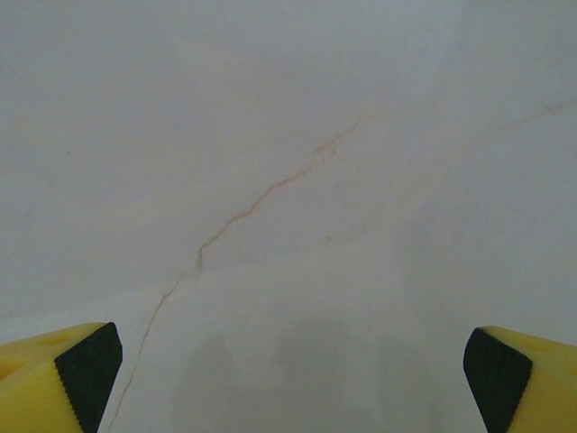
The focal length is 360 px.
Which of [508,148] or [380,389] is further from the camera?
[508,148]

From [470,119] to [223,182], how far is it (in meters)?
0.126

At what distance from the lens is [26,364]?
69mm

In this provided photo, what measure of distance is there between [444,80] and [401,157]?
5.2 centimetres

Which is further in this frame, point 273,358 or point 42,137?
point 42,137

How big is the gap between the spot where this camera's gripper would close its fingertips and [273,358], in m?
0.053

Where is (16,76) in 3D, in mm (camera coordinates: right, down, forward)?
(-155, -80, 201)

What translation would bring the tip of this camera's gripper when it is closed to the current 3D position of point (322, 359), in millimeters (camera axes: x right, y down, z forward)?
(13, 23, 46)

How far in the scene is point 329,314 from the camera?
0.146 metres

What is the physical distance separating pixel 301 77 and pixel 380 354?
142mm

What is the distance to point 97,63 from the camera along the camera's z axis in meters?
0.201

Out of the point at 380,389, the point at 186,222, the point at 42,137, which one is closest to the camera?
the point at 380,389

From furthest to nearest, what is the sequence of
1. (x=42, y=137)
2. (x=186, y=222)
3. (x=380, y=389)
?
(x=42, y=137) > (x=186, y=222) > (x=380, y=389)

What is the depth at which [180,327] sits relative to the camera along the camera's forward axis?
0.148 metres

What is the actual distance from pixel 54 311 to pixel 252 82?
0.146 metres

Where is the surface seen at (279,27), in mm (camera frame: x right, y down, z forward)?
(-4, -109, 203)

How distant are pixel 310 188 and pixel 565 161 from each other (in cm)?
12.0

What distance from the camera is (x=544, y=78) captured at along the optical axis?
18.0cm

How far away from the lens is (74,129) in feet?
0.611

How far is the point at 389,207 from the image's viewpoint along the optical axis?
16.1 cm

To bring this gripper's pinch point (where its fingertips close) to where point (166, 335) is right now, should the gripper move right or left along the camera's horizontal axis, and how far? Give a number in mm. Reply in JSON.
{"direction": "left", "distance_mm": 52}

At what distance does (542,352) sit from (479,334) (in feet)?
0.048

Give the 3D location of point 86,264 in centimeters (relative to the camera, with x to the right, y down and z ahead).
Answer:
(-9.1, 2.2, 16.0)

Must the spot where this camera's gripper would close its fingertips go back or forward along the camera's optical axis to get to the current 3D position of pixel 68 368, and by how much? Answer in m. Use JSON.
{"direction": "back", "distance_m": 0.019}

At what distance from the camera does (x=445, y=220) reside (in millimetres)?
157

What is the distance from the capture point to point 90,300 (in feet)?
0.505
